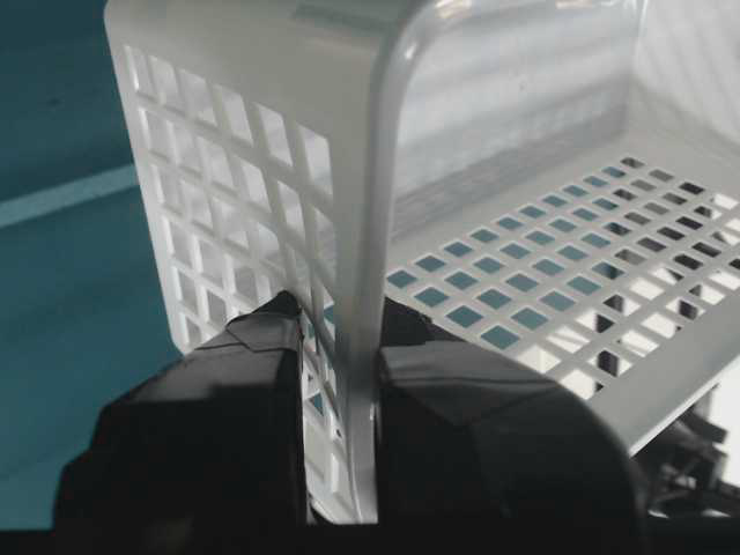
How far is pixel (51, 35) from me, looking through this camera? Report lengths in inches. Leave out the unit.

15.0

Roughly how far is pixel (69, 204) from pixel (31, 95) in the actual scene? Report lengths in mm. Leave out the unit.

62

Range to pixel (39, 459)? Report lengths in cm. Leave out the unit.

45.4

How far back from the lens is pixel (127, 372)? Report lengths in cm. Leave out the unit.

47.5

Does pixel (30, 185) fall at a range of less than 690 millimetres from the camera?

Yes.

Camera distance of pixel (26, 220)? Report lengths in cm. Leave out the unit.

40.2

